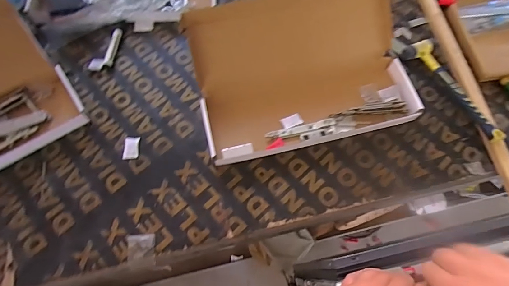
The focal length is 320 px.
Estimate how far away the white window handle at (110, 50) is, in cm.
69.1
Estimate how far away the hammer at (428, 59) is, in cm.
65.3
